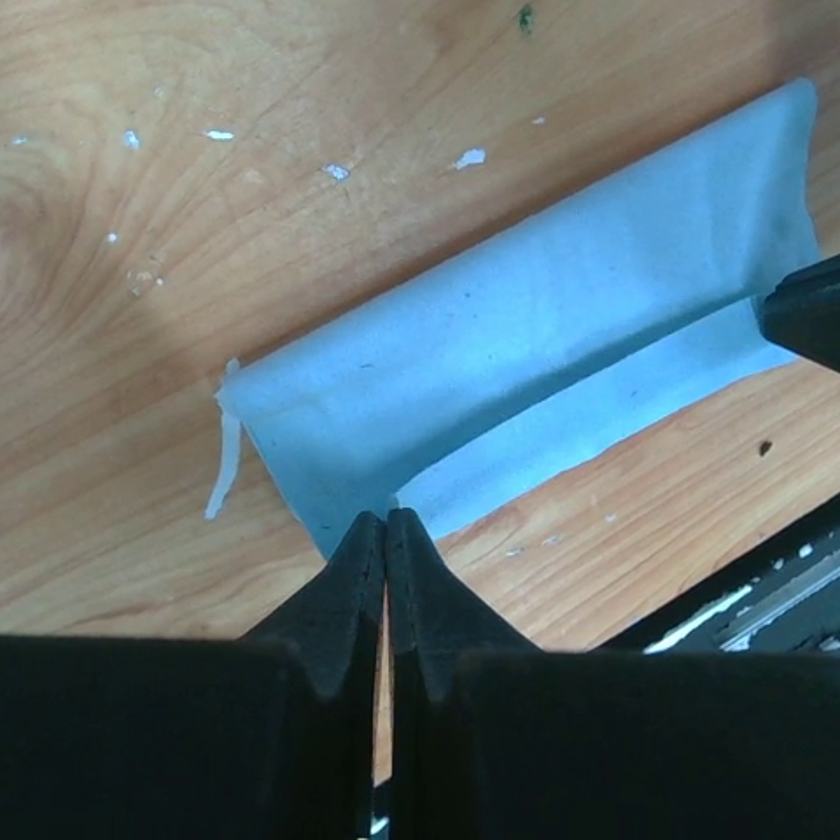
[request] Is 5 cm more than the distance from the fingertips to the light-blue cloth seen at [489, 375]?
[reply] Yes
